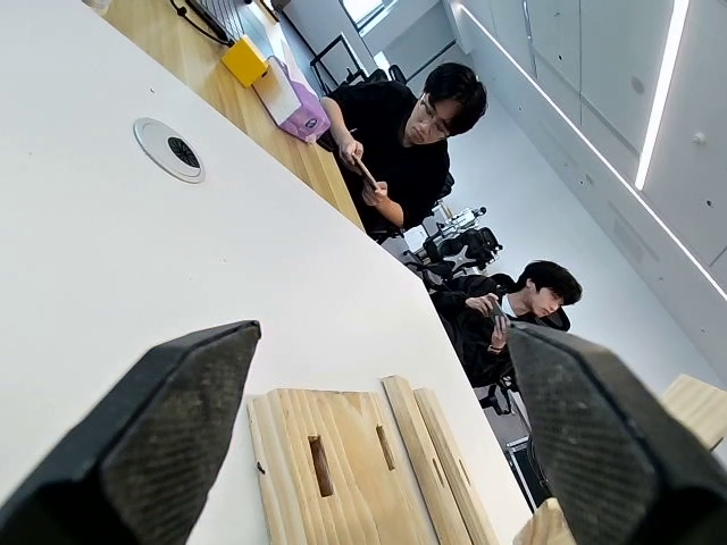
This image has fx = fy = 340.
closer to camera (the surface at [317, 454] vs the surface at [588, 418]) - the surface at [588, 418]
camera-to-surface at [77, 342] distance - 164 mm
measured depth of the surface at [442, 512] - 334 mm
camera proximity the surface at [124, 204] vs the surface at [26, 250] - the surface at [26, 250]
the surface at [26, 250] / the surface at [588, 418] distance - 235 mm
